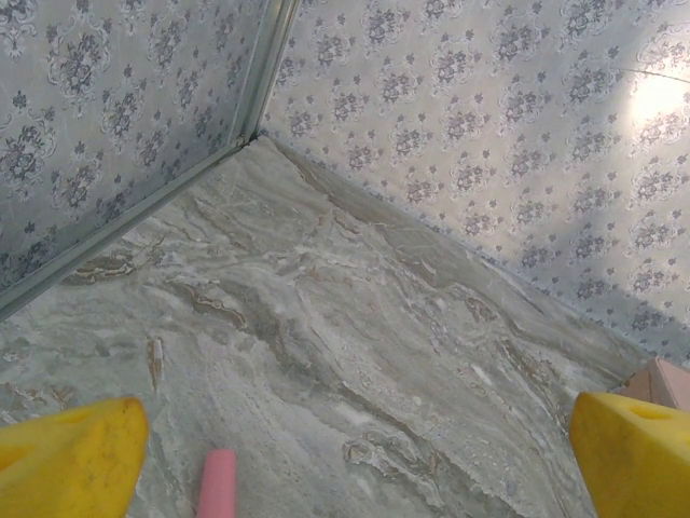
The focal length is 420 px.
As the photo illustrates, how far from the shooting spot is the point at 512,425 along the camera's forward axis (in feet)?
1.579

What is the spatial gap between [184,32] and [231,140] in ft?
0.898

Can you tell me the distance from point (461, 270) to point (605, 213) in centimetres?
24.3

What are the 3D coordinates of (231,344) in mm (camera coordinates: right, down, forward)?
(-114, 82, 405)

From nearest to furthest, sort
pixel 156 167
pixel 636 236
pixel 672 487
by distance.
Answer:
1. pixel 672 487
2. pixel 156 167
3. pixel 636 236

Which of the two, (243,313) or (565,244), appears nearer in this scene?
(243,313)

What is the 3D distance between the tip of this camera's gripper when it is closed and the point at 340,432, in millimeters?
320

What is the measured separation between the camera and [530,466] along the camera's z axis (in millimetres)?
451

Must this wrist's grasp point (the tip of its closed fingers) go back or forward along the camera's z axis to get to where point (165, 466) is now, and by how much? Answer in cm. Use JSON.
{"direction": "forward", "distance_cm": 21.7}

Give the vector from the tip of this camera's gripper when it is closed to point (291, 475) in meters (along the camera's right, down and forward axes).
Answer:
(-0.049, 0.141, 0.251)

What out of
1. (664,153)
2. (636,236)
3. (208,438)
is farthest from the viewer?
(636,236)

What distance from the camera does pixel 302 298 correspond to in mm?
487

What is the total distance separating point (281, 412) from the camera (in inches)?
14.88

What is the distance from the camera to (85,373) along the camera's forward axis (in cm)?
33.2

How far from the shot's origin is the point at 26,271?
1.336 ft

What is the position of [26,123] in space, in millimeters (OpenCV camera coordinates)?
(-253, -106, 326)

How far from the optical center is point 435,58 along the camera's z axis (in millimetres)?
610

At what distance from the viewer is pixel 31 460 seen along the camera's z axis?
0.214 ft

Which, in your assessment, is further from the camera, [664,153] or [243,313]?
[664,153]

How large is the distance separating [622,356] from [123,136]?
0.787 meters

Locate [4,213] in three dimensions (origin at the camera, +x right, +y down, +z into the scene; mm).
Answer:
(-290, -39, 351)

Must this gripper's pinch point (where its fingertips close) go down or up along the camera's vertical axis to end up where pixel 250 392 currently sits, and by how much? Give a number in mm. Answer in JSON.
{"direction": "down", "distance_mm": 84}

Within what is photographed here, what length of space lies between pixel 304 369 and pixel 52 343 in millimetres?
216

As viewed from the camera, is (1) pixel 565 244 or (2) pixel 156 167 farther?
(1) pixel 565 244

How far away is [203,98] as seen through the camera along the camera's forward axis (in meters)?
0.574

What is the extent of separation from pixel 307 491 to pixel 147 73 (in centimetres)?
42.7

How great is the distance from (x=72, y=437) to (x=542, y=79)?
26.29 inches
